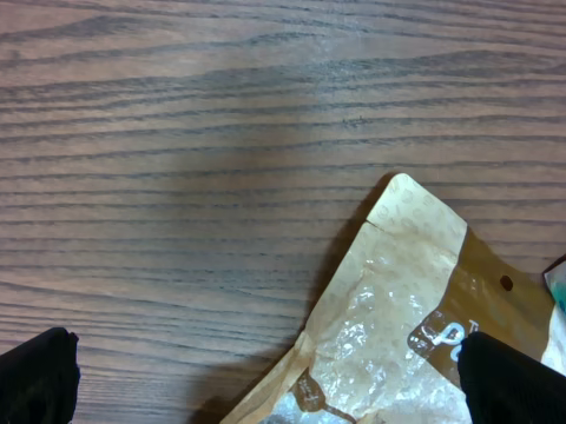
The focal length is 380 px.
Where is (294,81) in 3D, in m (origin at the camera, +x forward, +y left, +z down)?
(0.166, -0.005, -0.057)

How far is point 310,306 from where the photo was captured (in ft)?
0.630

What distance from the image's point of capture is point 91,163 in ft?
0.563

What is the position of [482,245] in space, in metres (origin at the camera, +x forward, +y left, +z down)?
(0.183, -0.095, 0.016)

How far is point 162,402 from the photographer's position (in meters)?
0.204

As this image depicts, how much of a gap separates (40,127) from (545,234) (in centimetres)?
24.1

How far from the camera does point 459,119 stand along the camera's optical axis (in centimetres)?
17.2

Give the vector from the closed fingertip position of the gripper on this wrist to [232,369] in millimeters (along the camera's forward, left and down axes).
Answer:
(105, 25, 48)

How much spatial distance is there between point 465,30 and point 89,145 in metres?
0.172

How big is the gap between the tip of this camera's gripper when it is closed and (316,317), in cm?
8.6

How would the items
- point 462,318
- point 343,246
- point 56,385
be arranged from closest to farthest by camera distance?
point 56,385
point 462,318
point 343,246

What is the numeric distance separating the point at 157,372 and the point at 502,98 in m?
0.214

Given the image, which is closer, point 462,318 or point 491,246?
point 462,318

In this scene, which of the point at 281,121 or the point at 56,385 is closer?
the point at 56,385

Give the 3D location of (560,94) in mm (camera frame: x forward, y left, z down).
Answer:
(170, -124, -52)

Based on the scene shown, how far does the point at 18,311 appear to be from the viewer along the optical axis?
0.188 metres

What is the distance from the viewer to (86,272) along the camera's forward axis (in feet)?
0.605

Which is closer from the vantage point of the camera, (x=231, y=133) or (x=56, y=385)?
(x=56, y=385)

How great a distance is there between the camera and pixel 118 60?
0.161 metres

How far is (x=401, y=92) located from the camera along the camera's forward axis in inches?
6.61

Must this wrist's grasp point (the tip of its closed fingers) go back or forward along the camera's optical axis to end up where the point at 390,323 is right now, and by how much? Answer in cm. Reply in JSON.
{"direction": "forward", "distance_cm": 6.8}

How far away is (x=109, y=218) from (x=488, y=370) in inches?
6.34

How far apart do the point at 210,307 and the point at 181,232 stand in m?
0.041

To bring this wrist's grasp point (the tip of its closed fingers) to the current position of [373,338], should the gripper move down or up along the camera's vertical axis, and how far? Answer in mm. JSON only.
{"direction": "down", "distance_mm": 20}

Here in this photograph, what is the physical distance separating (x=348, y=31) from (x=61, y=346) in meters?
0.153

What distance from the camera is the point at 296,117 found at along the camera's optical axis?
16.9 centimetres

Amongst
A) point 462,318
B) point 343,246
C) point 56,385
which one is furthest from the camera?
point 343,246
